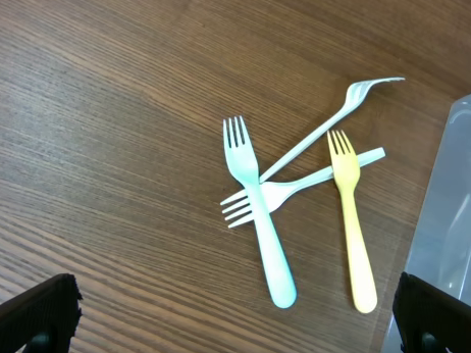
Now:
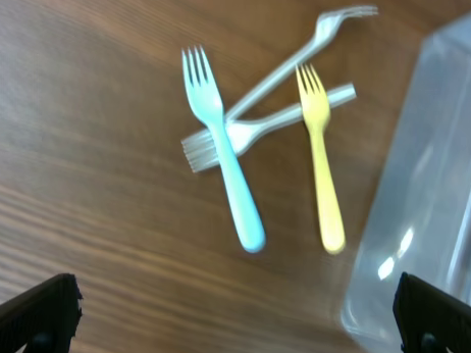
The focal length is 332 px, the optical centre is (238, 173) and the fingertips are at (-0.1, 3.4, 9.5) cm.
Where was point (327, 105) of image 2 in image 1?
[357, 166]
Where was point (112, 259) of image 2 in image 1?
[150, 309]
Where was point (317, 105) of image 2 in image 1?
[348, 166]
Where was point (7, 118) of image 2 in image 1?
[66, 176]
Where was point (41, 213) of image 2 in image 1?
[88, 263]
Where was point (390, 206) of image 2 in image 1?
[424, 265]
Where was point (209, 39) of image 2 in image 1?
[246, 105]
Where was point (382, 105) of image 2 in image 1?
[412, 164]
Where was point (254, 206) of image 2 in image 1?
[286, 264]
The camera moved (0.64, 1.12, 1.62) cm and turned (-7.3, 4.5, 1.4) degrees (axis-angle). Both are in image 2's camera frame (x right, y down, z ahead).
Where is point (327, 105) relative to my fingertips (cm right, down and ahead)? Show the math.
Match in image 1: (357, 166)
Lens distortion: small
Corrected for the turn = (357, 166) rotated by (7.3, -4.5, -1.4) degrees = (329, 121)
Shift in y = 121 - 105 = 16 px
Pixels from centre = 121 - 173 = -52 px
Depth = (focal length * move down - pixels from centre * move ahead) / shift = (332 * 1.12 - (-52) * 1.62) / 16 = (371.84 - (-84.24)) / 16 = 456.08 / 16 = 28.5 cm
Right of the camera = (x - centre x) * depth / focal length = (327 - 238) * 28.5 / 332 = 7.6 cm
Down from the camera = (y - centre y) * depth / focal length = (105 - 173) * 28.5 / 332 = -5.8 cm
From the fingertips = (right, down, depth) - fingertips = (7.6, -5.8, 28.5) - (-0.1, 3.4, 9.5) = (7.7, -9.2, 19.0) cm
Between the fingers? no
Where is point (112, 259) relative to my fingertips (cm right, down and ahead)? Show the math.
Match in image 1: (150, 309)
Lens distortion: small
Corrected for the turn = (150, 309) rotated by (7.3, -4.5, -1.4) degrees = (129, 267)
Shift in x = 129 - 112 = 17 px
Pixels from centre = 129 - 238 = -109 px
Depth = (focal length * move right - pixels from centre * move ahead) / shift = (332 * 0.64 - (-109) * 1.62) / 17 = (212.48 - (-176.58)) / 17 = 389.06 / 17 = 22.9 cm
Right of the camera = (x - centre x) * depth / focal length = (112 - 238) * 22.9 / 332 = -8.7 cm
Down from the camera = (y - centre y) * depth / focal length = (259 - 173) * 22.9 / 332 = 5.9 cm
From the fingertips = (right, down, depth) - fingertips = (-8.7, 5.9, 22.9) - (-0.1, 3.4, 9.5) = (-8.6, 2.5, 13.4) cm
Between the fingers? no
